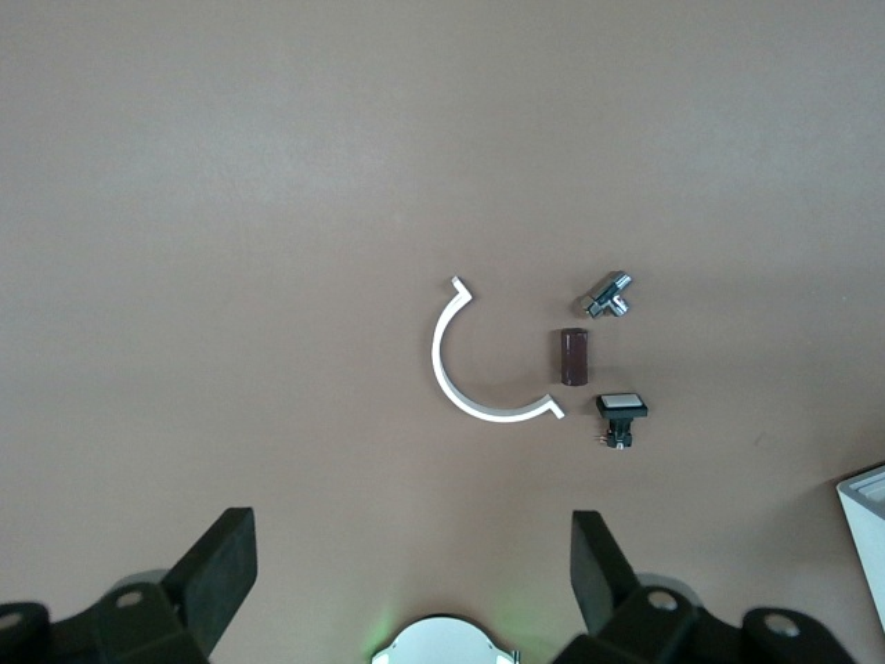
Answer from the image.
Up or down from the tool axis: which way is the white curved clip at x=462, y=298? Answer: up
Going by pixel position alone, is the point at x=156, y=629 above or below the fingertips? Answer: below
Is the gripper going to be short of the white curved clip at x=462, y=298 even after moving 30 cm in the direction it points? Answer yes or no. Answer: yes
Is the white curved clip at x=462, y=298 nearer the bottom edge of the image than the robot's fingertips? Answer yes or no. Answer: no
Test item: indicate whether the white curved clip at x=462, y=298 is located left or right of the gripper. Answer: right
